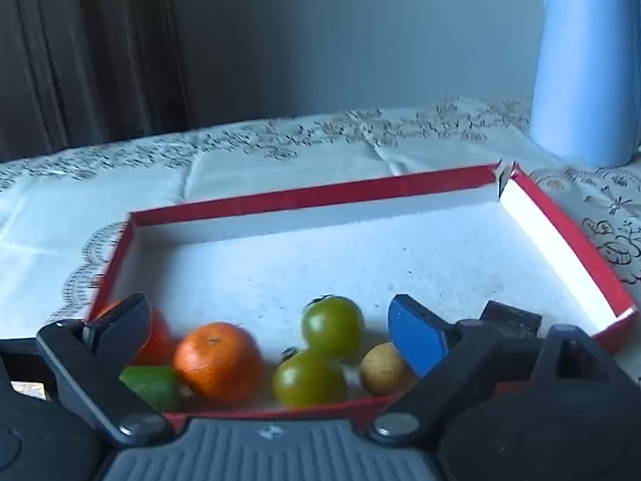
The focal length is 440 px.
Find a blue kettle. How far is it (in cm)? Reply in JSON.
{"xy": [591, 105], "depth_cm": 37.9}
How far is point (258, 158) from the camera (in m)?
0.487
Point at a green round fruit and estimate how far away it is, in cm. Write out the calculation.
Location: (332, 320)
Edges: (301, 322), (362, 330)
Size in the image = sqrt((362 - 301)**2 + (330 - 322)**2) = 62 px
True size ~ 3.3 cm
Distance from the camera = focal length * true size / size in the image = 440 * 3.3 / 62 = 23.4 cm
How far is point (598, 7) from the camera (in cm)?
33.4
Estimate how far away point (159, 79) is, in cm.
125.0
